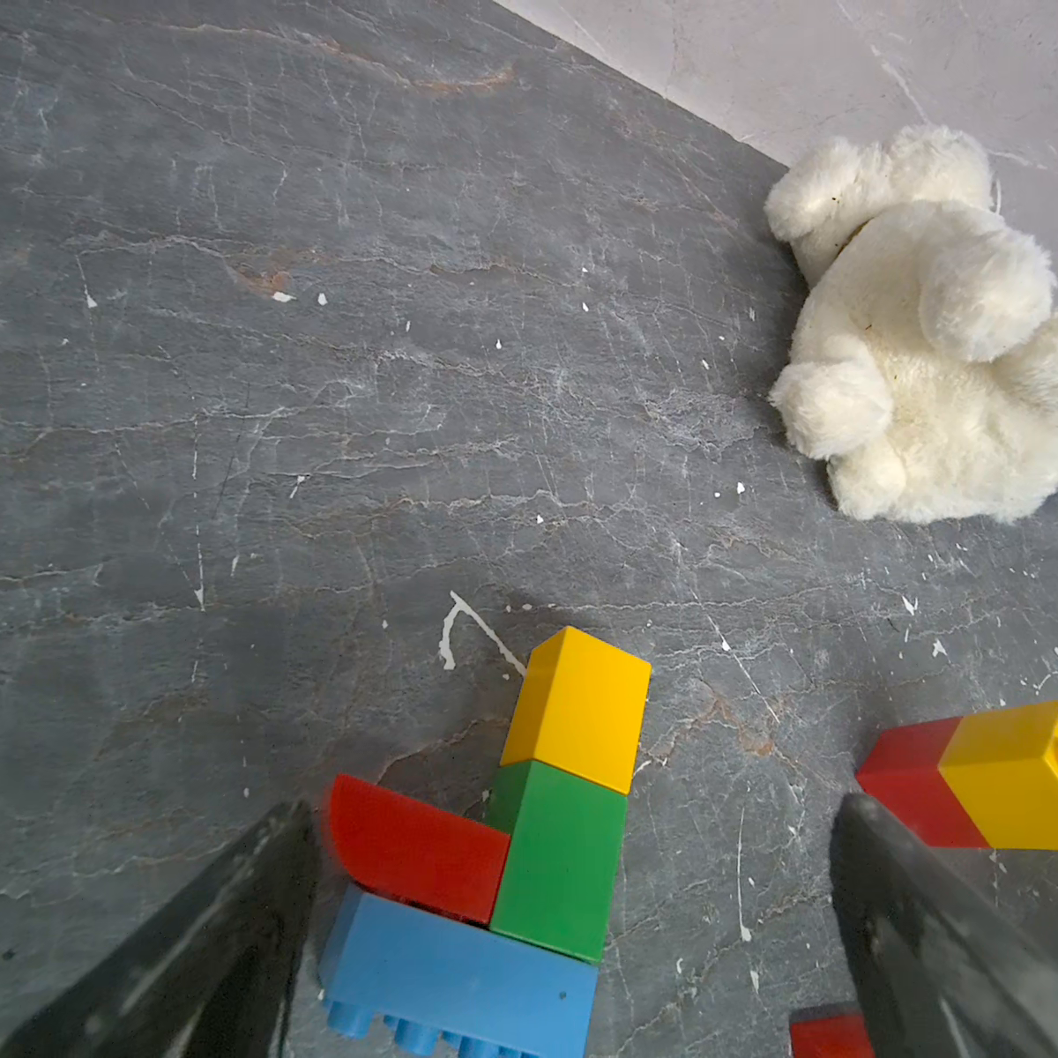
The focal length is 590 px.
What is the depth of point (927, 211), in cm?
29.6
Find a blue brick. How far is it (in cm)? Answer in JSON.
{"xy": [454, 982], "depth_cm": 13.8}
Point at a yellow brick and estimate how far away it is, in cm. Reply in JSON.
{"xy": [577, 721], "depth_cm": 17.5}
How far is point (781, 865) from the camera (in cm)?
22.0
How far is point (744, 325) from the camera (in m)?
0.35
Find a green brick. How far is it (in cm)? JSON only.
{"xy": [560, 817], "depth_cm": 16.2}
